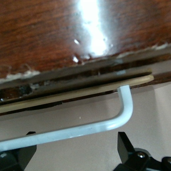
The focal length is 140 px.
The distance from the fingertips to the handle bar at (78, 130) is 0.067 m.
